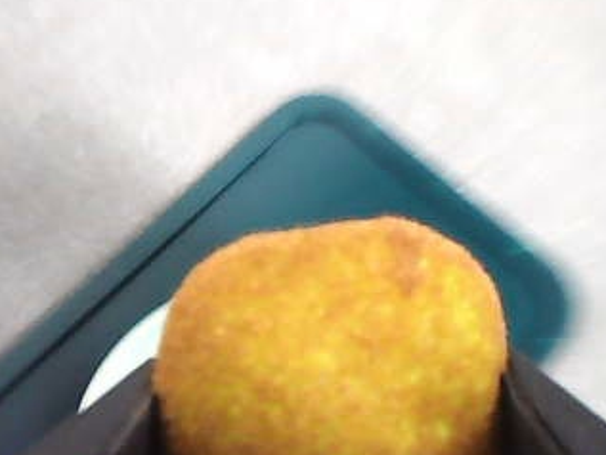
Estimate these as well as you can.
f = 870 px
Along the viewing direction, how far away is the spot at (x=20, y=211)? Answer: That's 37.0 cm.
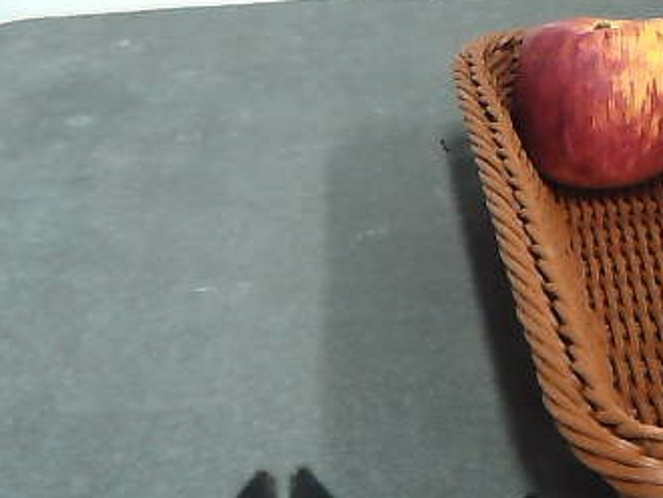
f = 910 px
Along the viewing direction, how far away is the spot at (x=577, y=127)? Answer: That's 36.8 cm.
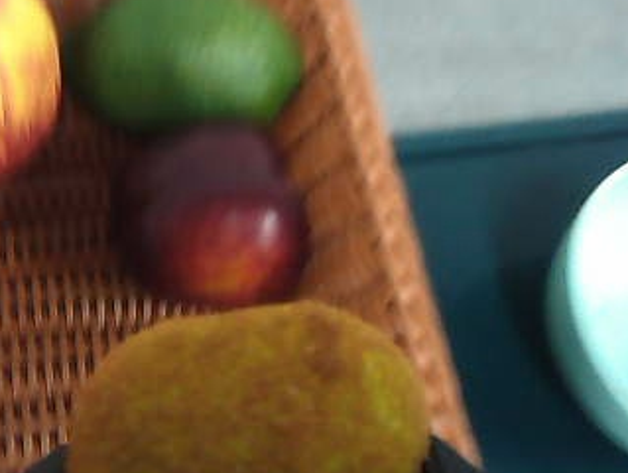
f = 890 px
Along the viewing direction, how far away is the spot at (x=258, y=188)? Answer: That's 26.4 cm.
